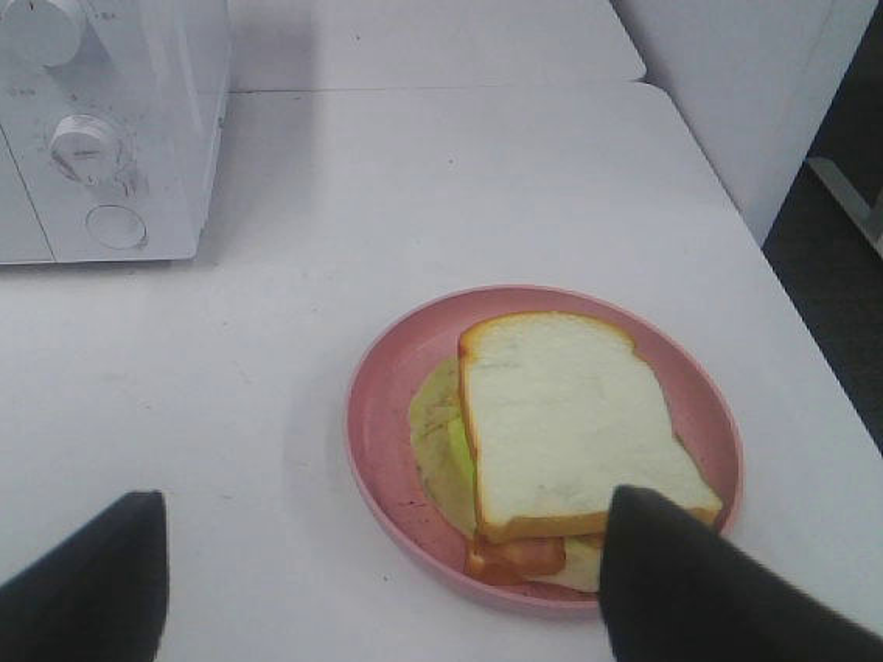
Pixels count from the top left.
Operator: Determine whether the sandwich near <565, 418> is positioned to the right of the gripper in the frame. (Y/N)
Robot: Y.
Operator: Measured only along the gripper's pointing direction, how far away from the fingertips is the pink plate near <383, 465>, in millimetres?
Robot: 273 millimetres forward.
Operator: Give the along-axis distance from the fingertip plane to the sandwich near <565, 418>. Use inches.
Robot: Approximately 9.8 inches.
